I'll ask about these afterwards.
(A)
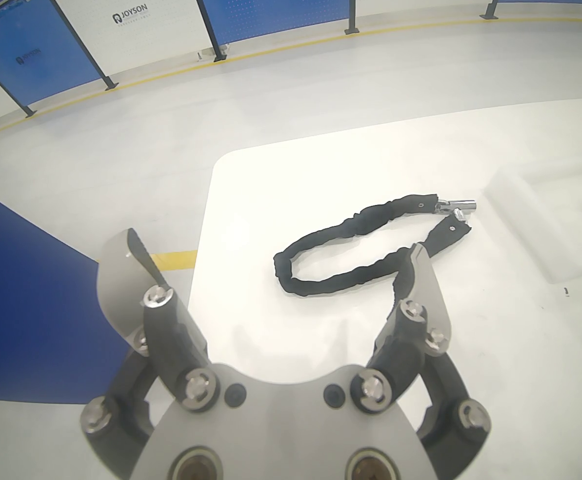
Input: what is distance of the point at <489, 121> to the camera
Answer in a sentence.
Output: That's 43 centimeters.
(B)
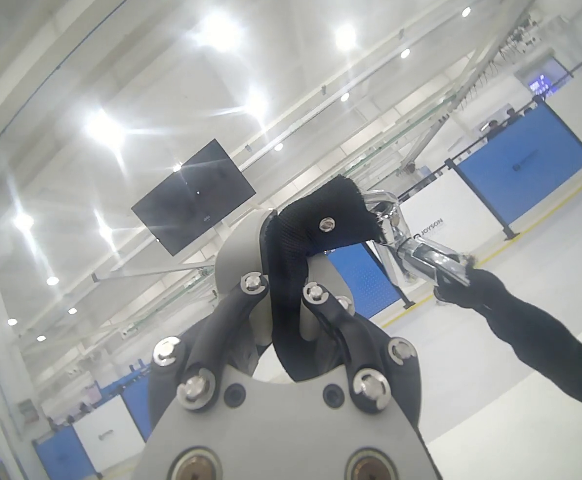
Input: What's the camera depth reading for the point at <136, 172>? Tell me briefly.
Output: Roughly 544 centimeters from the viewpoint.
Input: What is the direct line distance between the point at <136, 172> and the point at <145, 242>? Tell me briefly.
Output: 172 centimeters or so.
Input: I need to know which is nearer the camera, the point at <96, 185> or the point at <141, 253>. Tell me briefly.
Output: The point at <96, 185>, I think.
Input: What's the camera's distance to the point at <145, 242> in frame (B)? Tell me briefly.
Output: About 529 centimeters.
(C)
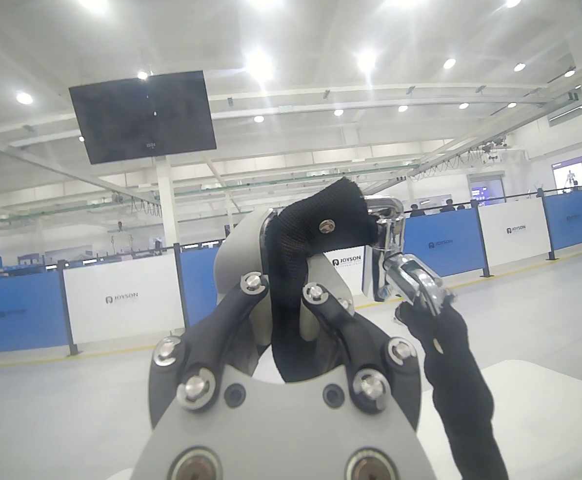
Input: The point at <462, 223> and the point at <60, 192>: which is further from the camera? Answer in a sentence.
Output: The farther one is the point at <60, 192>.
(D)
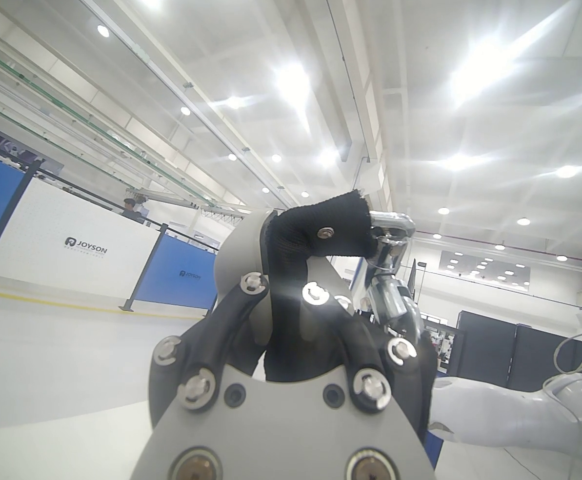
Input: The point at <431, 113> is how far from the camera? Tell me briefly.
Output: Close to 658 centimeters.
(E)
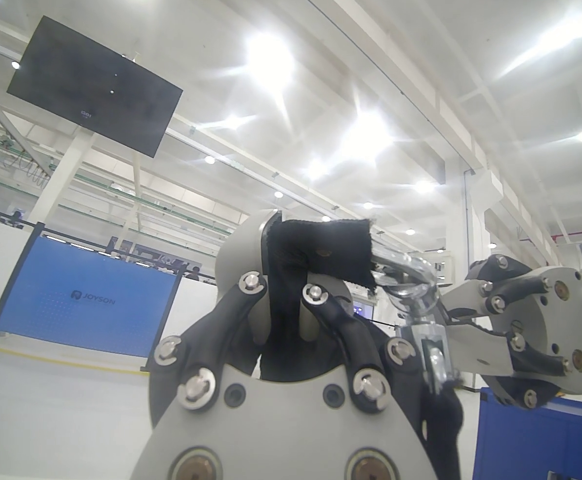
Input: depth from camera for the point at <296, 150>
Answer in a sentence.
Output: It's about 682 centimeters away.
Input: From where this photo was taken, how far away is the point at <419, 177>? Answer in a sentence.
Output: I'd say 741 centimeters.
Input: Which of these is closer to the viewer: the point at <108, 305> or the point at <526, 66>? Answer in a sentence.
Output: It's the point at <108, 305>.
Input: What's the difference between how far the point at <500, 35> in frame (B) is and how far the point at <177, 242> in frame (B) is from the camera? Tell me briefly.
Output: Something like 134 centimeters.
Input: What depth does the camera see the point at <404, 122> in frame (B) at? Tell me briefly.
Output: Somewhere near 707 centimeters.
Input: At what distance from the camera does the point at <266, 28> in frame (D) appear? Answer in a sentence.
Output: I'd estimate 471 centimeters.
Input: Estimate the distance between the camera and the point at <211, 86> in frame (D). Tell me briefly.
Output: About 548 centimeters from the camera.
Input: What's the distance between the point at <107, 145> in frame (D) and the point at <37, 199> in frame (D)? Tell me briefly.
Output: Looks like 611 centimeters.
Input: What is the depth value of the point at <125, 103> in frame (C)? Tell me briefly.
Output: Estimated at 262 centimeters.
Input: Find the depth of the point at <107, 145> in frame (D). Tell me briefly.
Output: Close to 658 centimeters.
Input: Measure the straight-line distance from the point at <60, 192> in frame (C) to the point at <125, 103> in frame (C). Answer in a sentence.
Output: I'd say 541 centimeters.
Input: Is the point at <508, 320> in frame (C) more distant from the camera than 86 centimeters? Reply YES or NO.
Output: YES
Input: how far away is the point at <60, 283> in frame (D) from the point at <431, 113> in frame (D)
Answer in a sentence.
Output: It's about 884 centimeters.
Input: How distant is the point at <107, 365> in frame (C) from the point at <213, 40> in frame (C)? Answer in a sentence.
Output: My estimate is 578 centimeters.
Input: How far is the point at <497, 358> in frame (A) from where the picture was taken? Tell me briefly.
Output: About 24 centimeters from the camera.
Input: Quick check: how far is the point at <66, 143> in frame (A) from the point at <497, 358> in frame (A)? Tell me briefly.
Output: Close to 319 centimeters.
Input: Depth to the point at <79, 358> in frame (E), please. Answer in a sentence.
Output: It's 223 centimeters away.
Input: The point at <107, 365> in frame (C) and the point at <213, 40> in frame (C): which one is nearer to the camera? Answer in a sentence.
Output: That's the point at <107, 365> in frame (C).
